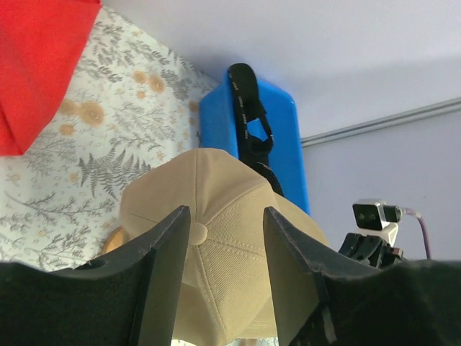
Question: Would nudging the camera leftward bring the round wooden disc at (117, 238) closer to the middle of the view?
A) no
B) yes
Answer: B)

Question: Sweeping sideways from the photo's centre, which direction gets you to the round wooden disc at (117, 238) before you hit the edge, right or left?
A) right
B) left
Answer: B)

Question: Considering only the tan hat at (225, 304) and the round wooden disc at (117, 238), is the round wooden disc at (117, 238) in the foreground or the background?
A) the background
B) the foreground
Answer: A)

